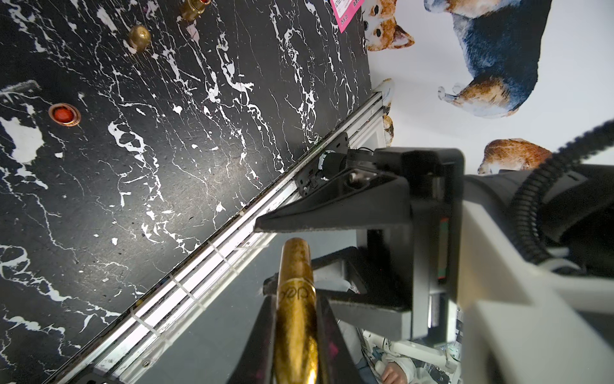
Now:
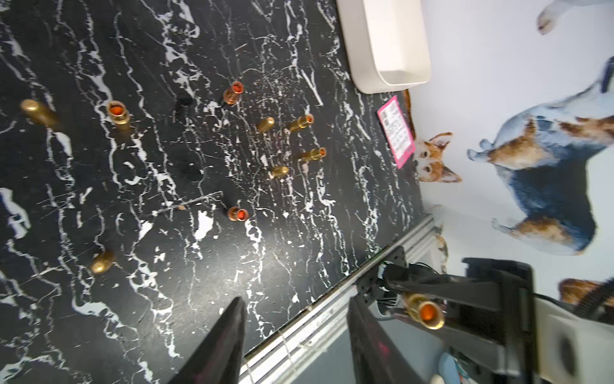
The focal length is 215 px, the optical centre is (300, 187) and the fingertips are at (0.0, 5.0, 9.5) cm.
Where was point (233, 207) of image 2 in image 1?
[57, 104]
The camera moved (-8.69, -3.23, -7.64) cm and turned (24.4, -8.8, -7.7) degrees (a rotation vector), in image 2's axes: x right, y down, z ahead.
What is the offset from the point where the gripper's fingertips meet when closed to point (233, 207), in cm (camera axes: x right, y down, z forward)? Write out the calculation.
Match in image 1: (57, 104)
Lens distortion: small
Without the rotation = (57, 104) rotated by (-24.4, 8.8, 7.7) degrees = (141, 180)
Parallax in x = 141 − 233 = -92 px
Pixels from centre = 141 − 300 = -159 px
Depth = (focal length × move right − pixels from centre × move ahead) / parallax = (215 × (-8.69) − (-159) × (-7.64)) / (-92) = (-1868.35 − 1214.76) / (-92) = -3083.11 / (-92) = 33.5 cm
Right of the camera ≈ -10.3 cm
Down from the camera ≈ 2.9 cm
Offset = (right, down, depth) − fingertips = (-10.3, 2.9, 33.5) − (0.0, 5.0, 9.5) = (-10.3, -2.1, 24.0) cm
Would the fingertips close on that exact spot? no
